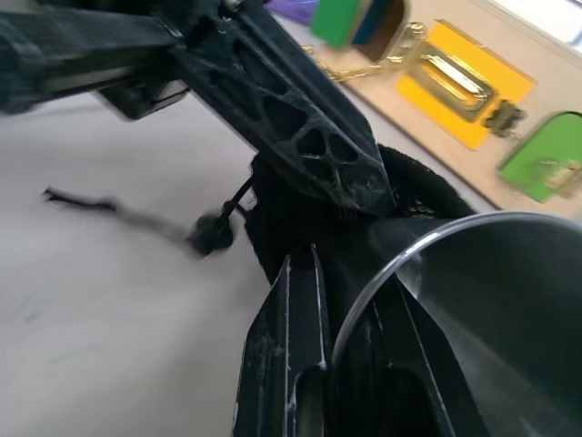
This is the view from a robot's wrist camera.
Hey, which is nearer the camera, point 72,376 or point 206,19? Should be point 206,19.
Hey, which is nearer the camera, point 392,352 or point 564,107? Should be point 392,352.
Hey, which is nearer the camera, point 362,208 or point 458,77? Should be point 362,208.
